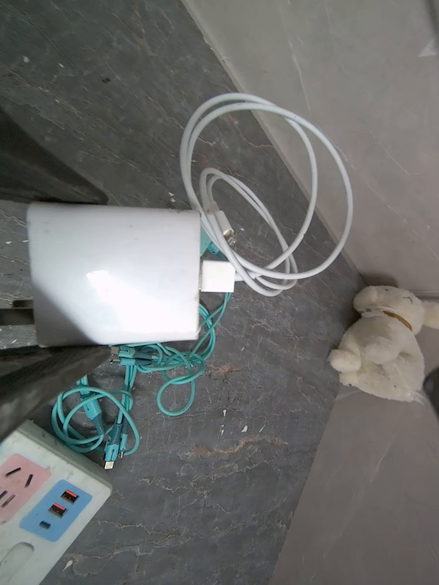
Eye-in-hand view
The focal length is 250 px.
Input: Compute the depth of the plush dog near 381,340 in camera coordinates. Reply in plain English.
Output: Estimated at 399 millimeters.
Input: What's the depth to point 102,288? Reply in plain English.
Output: I'd say 83 millimeters.
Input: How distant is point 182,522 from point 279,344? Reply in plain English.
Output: I'd say 247 millimeters.
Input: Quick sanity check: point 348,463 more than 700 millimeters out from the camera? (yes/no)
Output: No.
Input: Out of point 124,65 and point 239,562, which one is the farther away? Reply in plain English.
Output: I'd go with point 239,562.
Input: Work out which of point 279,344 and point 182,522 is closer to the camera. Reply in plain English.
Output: That's point 182,522.
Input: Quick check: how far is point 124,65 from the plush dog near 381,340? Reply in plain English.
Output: It's about 503 millimeters.
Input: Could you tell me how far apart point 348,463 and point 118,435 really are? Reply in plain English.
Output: It comes to 427 millimeters.
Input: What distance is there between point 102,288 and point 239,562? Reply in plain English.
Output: ~462 millimeters
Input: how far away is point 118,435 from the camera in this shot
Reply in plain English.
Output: Estimated at 248 millimeters.
